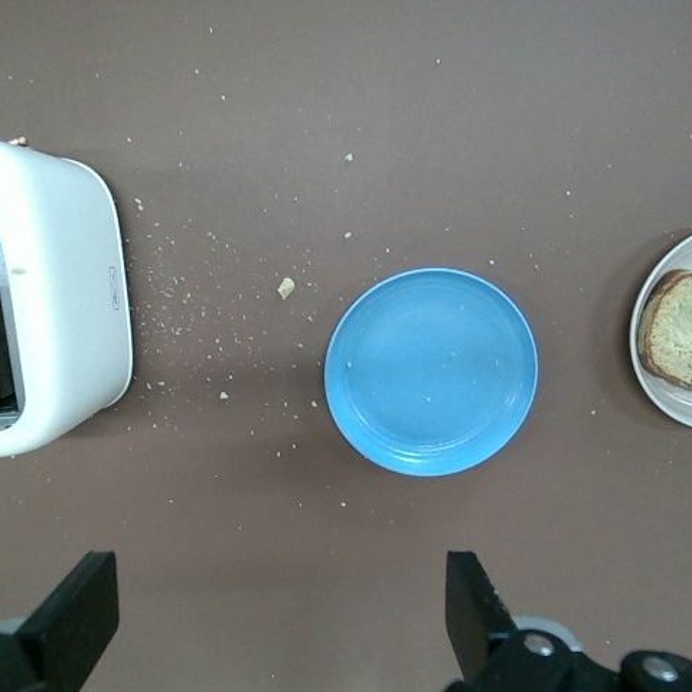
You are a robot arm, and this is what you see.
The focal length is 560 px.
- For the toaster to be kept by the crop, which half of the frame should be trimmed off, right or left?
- Right
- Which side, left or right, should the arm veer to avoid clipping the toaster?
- Right
